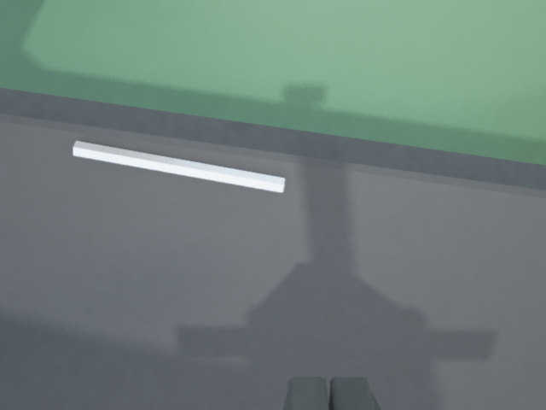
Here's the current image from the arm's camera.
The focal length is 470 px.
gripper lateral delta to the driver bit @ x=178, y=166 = 4 centimetres to the left
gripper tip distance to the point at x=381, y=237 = 7 centimetres
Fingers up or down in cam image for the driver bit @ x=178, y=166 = up
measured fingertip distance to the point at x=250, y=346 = 9 centimetres
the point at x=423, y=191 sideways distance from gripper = 4 centimetres to the right
